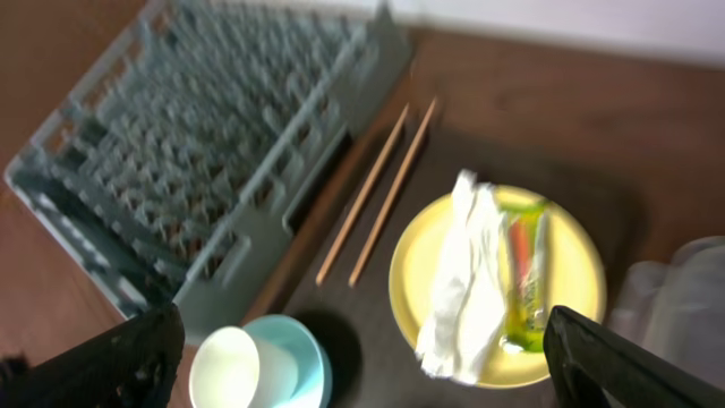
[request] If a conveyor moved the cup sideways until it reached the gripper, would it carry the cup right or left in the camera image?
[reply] Right
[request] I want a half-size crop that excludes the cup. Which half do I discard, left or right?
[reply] Left
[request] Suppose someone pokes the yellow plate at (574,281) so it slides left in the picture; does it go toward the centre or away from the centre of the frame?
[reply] Toward the centre
